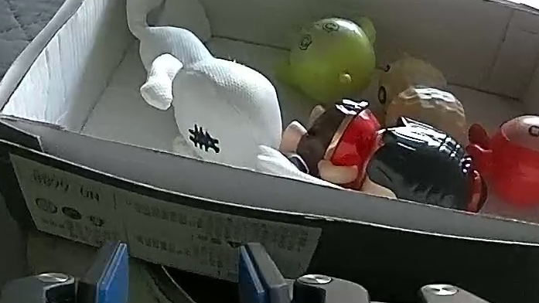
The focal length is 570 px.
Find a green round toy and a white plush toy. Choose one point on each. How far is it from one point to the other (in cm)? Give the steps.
Green round toy: at (331, 56), depth ≈ 29.0 cm
White plush toy: at (226, 99), depth ≈ 25.6 cm
Gap across the image ≈ 6.2 cm
Depth gap = 29.0 − 25.6 = 3.4 cm
Straight-line distance = √(gap across the image² + depth gap²) = √(6.2² + 3.4²) = 7.1 cm
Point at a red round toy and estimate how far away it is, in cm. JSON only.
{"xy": [532, 161], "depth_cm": 23.7}
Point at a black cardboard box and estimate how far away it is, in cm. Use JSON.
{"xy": [335, 253], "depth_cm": 19.5}
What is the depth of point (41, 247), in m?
0.250
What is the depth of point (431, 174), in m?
0.218
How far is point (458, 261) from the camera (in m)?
0.184
